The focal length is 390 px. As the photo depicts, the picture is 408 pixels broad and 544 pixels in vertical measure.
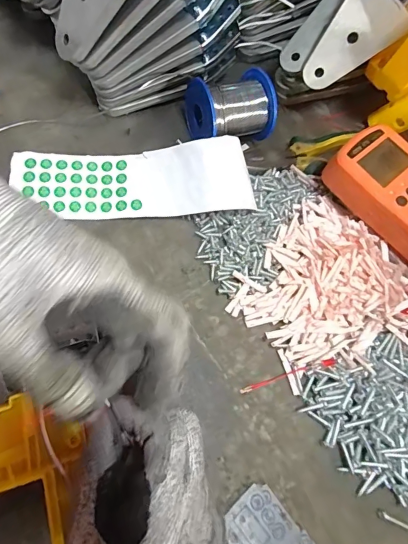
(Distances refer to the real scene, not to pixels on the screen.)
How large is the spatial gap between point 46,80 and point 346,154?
0.280 meters

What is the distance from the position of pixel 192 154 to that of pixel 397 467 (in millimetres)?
274

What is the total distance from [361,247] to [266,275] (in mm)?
80

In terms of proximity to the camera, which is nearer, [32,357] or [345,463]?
[32,357]

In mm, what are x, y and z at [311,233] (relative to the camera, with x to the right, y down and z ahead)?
(88, -36, 334)

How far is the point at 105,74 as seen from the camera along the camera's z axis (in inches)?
11.74

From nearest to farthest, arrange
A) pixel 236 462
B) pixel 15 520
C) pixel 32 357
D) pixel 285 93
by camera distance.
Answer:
1. pixel 32 357
2. pixel 15 520
3. pixel 236 462
4. pixel 285 93

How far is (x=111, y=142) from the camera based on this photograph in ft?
1.115

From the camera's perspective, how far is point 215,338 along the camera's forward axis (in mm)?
316

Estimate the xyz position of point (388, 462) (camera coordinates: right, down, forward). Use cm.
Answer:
(12.6, 12.9, 30.8)

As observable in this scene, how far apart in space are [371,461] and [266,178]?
22.8 centimetres

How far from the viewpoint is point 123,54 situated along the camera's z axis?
0.285 meters

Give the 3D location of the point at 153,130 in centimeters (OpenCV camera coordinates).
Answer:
(-4.9, -13.8, 35.7)

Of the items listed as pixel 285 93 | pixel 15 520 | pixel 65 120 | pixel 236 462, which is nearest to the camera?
pixel 15 520

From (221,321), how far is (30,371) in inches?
7.11

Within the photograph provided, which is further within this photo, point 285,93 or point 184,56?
point 285,93

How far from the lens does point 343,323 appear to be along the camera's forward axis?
0.321 meters

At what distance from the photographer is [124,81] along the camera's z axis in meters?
0.312

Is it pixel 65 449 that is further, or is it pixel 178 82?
pixel 178 82

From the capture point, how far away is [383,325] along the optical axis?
0.326 meters

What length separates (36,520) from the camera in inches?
10.20

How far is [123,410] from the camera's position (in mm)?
221

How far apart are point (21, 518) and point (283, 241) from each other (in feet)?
0.873
